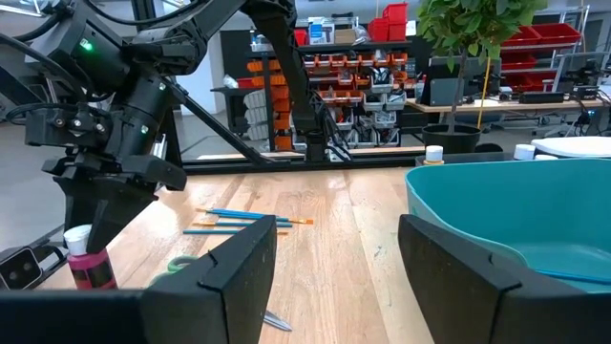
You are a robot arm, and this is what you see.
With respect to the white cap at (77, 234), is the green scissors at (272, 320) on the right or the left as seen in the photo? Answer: right
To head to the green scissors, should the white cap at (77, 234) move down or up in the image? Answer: down
